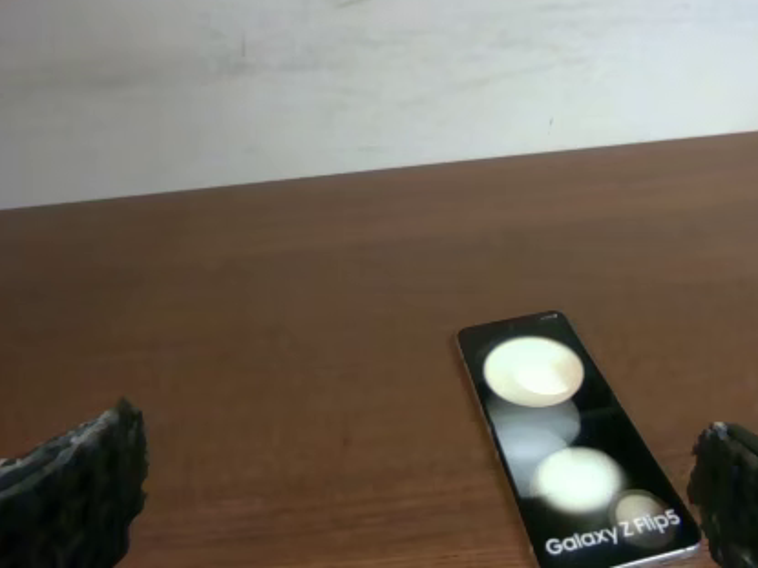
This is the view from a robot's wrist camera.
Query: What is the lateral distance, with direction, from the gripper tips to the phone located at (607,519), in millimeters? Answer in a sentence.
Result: The lateral offset of the phone located at (607,519) from the gripper fingertips is 77 mm to the right.
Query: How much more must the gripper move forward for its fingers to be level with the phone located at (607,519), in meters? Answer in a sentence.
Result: Projected onto the approach axis, the distance from the fingertips to the phone located at (607,519) comes to 0.109 m.
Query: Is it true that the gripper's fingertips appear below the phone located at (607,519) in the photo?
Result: No.
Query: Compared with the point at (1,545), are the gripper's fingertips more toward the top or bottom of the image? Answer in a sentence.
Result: The gripper's fingertips are closer to the top edge than the point at (1,545).
